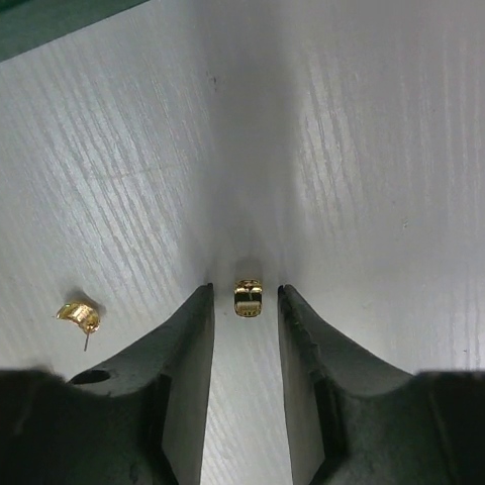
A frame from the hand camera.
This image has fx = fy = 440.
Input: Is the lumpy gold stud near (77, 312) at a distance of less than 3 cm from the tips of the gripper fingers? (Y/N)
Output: N
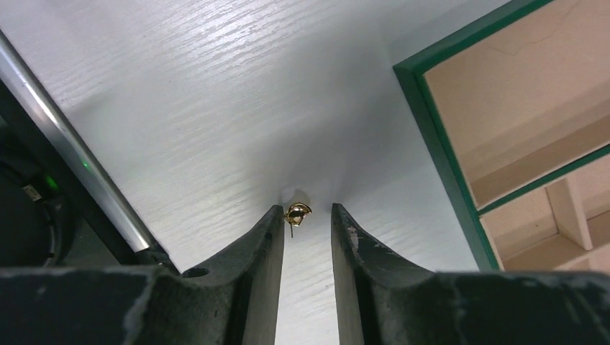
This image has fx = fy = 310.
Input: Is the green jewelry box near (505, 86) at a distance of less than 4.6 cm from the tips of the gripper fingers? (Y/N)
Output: N
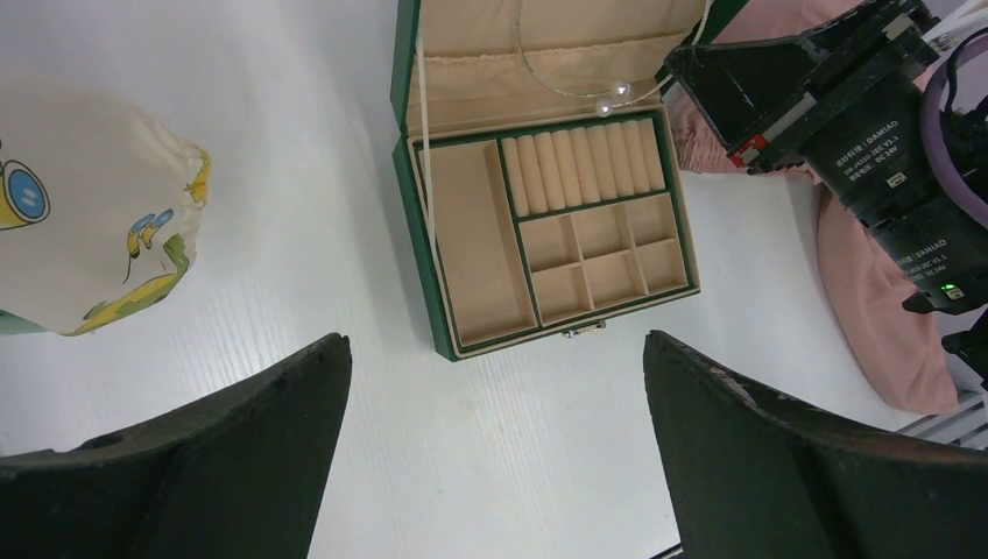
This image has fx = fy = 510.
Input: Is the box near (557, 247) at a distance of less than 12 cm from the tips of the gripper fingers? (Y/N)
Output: N
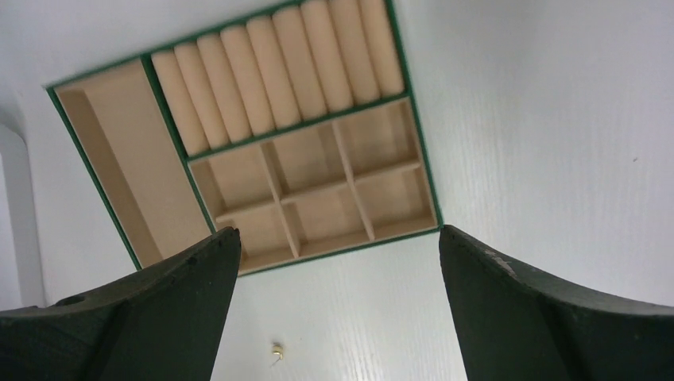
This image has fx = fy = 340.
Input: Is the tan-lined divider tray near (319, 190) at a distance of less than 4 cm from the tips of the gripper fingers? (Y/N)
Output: N
